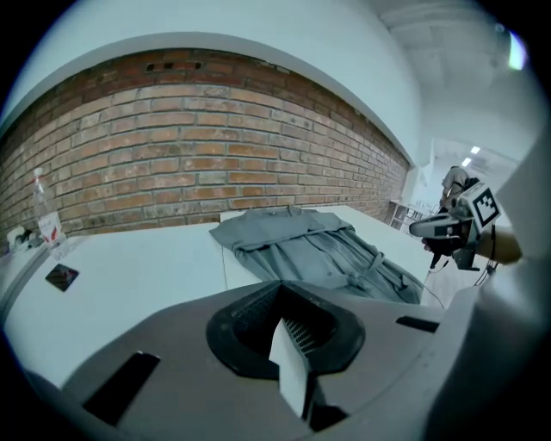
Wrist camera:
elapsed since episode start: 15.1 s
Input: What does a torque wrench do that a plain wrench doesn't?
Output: It lets you tighten a fastener to a specific torque.
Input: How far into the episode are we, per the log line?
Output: 15.1 s in
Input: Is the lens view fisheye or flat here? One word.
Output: Fisheye
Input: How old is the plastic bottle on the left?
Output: The photo doesn't show how old the bottle is, so I can't tell.
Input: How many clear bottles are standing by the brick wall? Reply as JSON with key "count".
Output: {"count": 1}
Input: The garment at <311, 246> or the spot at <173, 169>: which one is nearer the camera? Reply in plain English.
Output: The garment at <311, 246> sits closer.
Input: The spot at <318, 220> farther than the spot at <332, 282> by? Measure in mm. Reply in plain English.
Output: Around 277 millimetres deeper.
